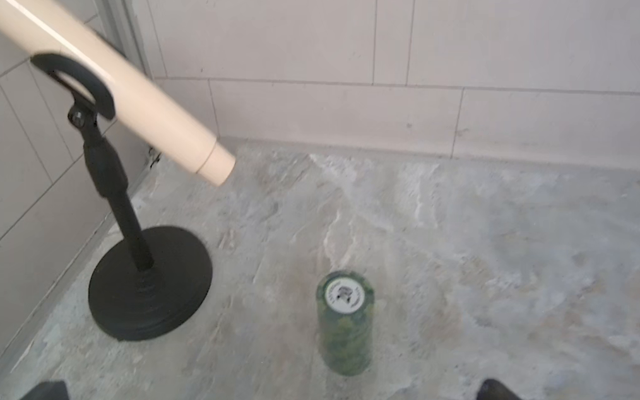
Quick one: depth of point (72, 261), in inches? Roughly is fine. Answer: 18 in
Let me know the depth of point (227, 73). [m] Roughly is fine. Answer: 0.50 m
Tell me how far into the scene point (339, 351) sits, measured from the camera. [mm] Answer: 309 mm
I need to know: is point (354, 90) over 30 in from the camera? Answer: No
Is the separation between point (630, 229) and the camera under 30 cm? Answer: No
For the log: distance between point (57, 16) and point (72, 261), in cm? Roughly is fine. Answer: 31 cm
